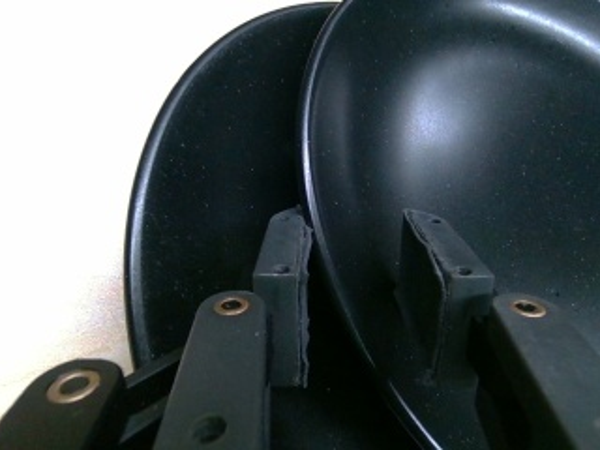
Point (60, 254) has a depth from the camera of 0.115 meters.
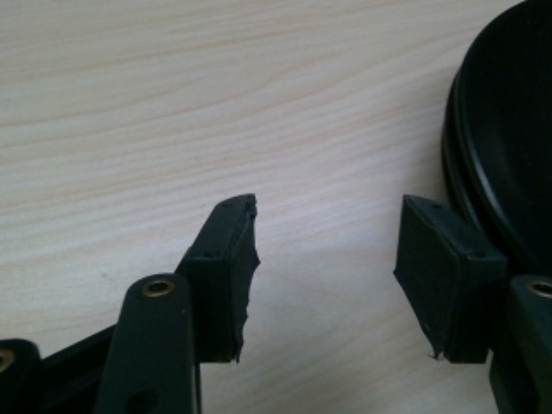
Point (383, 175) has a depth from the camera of 0.175 meters.
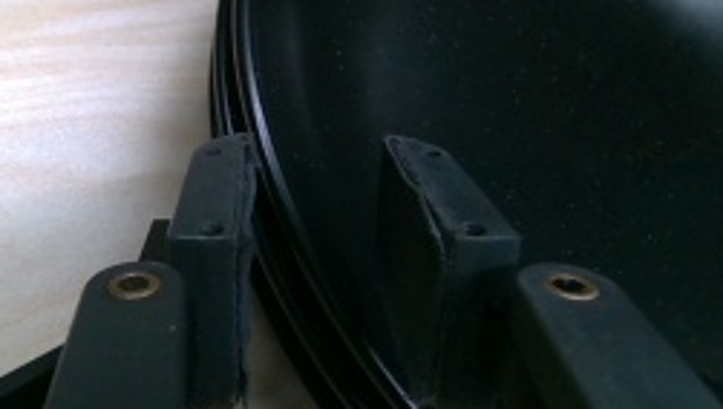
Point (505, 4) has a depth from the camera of 0.212 meters.
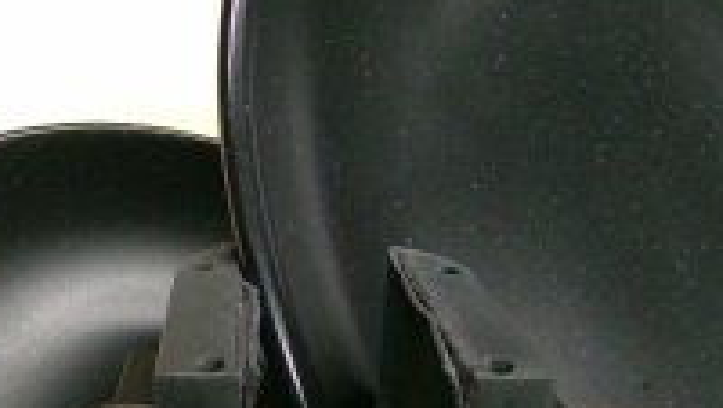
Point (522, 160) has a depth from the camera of 0.175 meters.
